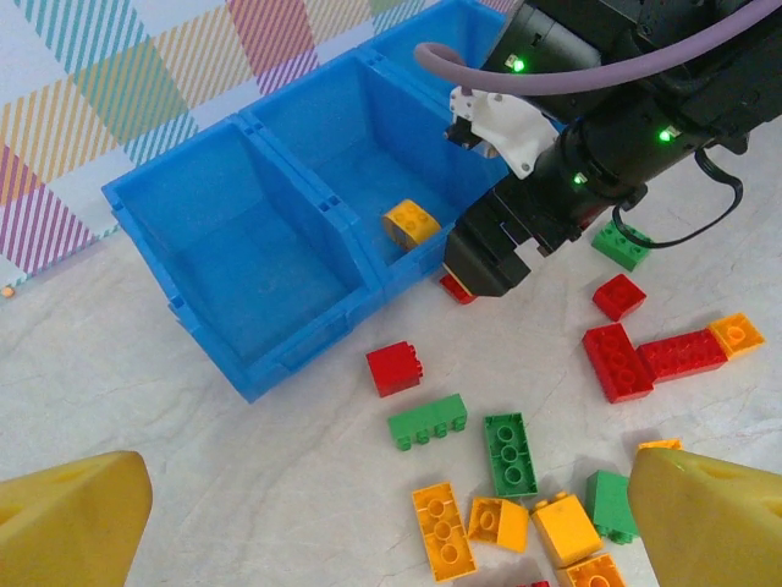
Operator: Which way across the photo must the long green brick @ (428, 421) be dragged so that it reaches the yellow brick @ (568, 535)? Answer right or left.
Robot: Right
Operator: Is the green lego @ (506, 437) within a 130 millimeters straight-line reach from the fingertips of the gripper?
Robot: No
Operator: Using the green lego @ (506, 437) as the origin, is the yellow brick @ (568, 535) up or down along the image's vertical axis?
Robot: Down
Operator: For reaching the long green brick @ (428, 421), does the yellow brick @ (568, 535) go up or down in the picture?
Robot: Up
